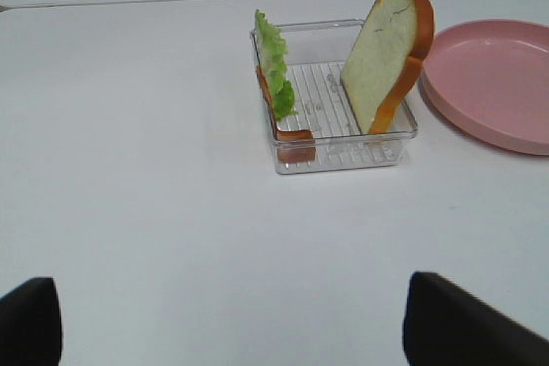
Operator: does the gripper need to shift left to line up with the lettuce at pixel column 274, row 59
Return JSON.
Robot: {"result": false}
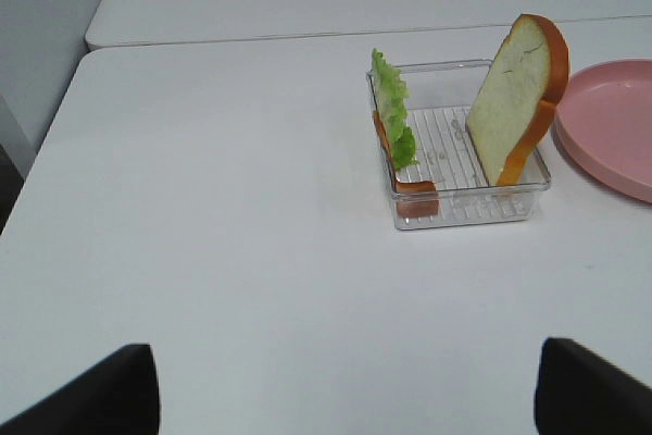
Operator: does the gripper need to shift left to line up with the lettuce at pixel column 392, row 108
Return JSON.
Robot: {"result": false}
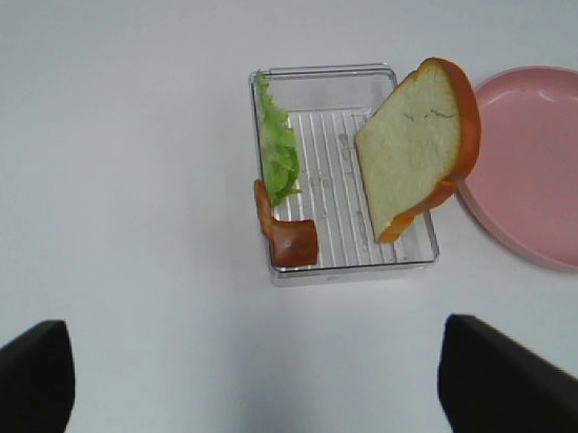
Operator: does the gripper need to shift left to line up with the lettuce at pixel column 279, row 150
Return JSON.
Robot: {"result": false}
